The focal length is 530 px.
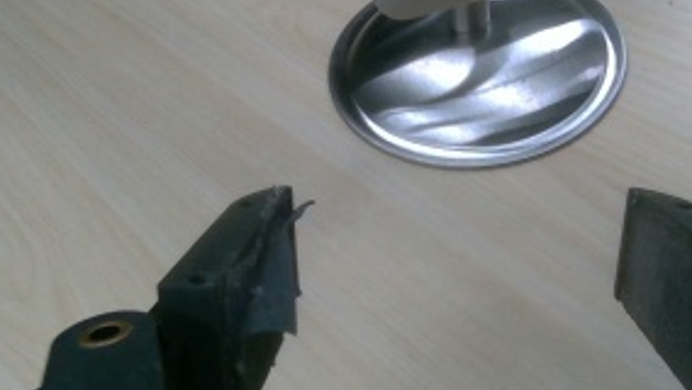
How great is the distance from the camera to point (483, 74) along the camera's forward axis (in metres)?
0.249

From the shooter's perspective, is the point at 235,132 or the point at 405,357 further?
the point at 235,132

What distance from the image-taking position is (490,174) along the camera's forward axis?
0.224 metres

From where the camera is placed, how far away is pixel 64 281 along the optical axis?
24.4cm

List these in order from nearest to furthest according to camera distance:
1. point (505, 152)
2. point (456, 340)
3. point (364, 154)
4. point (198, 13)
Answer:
point (456, 340)
point (505, 152)
point (364, 154)
point (198, 13)

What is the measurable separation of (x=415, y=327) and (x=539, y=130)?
10.3cm

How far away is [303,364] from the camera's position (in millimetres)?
197

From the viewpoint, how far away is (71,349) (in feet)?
0.215

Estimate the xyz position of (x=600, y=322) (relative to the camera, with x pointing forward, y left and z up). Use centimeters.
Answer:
(17.9, -9.0, -4.5)

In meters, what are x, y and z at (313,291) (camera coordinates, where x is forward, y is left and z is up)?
(0.213, 0.012, -0.038)

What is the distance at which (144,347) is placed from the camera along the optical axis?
65mm

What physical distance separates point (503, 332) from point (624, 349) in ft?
0.136

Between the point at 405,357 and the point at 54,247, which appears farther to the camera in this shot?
the point at 54,247

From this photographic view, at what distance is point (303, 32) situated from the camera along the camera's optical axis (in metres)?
0.305

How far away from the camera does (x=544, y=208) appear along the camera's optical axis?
20.9cm

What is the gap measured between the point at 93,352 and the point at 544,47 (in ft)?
0.791

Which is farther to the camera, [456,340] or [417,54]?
[417,54]

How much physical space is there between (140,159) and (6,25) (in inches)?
7.27

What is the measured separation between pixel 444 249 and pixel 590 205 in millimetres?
62

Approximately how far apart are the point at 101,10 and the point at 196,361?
0.354 metres

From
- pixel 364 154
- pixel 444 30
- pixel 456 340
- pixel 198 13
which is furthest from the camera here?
pixel 198 13

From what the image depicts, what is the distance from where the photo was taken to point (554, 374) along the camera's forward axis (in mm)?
174

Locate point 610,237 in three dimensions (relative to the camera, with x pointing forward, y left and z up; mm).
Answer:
(195, -103, -17)
